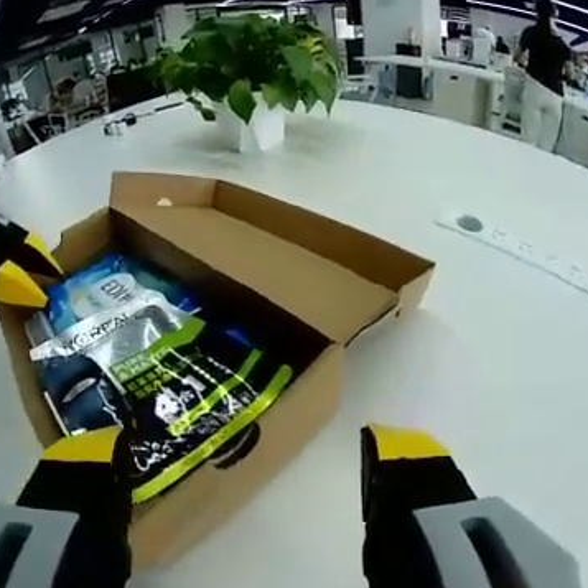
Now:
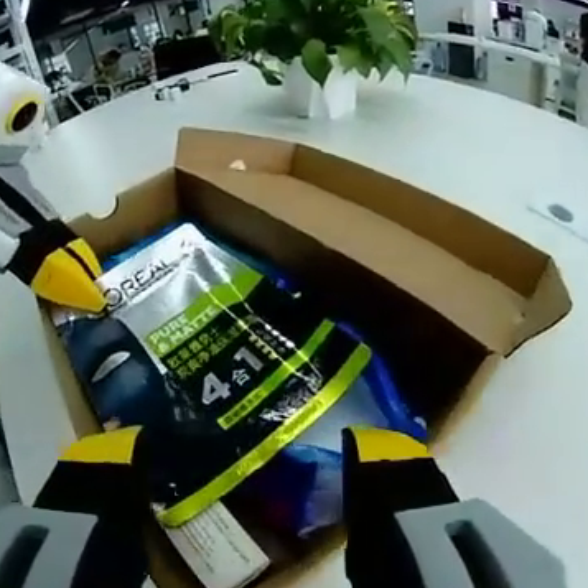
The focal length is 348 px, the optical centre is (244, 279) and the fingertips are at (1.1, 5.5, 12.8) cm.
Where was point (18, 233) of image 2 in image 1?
out of view
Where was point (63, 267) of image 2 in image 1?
[13, 277]
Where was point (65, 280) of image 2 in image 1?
[15, 287]
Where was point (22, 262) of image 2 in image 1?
out of view
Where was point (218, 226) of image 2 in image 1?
[146, 255]
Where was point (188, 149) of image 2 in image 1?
[120, 190]
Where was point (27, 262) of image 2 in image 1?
out of view
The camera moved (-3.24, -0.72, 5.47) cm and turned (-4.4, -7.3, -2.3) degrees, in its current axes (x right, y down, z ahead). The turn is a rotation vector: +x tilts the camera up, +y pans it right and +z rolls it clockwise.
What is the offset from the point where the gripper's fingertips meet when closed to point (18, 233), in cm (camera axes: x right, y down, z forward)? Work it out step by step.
Same point in image 1: out of view, so can't triangulate
Depth ≈ 17.0 cm
Right of the camera ≈ -13.1 cm
Down from the camera ≈ -2.7 cm
From the fingertips = (right, down, depth) - fingertips = (-13.1, -2.7, 17.0) - (1.1, 5.5, 12.8) = (-14.2, -8.2, 4.2) cm
Between the fingers? no
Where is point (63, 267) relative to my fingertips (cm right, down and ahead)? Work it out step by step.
Same point in image 1: (13, 277)
Lens distortion: too large to triangulate
Depth ≈ 18.3 cm
Right of the camera ≈ -10.5 cm
Down from the camera ≈ -0.7 cm
From the fingertips = (right, down, depth) - fingertips = (-10.5, -0.7, 18.3) - (1.1, 5.5, 12.8) = (-11.6, -6.2, 5.5) cm
Between the fingers? no
